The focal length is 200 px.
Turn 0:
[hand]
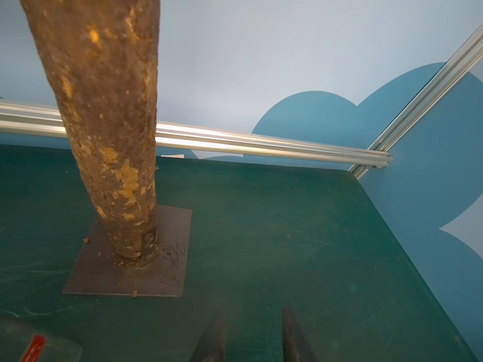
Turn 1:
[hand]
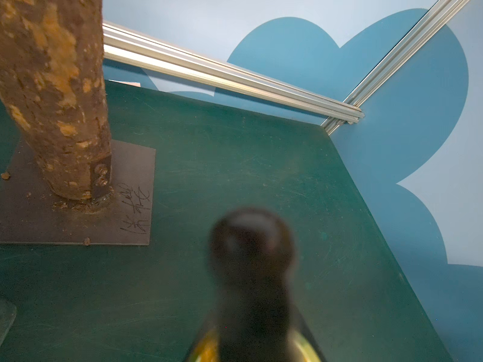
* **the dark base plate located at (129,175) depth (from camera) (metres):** 0.279
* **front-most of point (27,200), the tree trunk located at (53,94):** tree trunk located at (53,94)
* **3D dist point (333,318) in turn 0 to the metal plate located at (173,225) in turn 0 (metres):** 0.311
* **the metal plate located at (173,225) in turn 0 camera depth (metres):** 0.341
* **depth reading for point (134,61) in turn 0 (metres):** 0.112
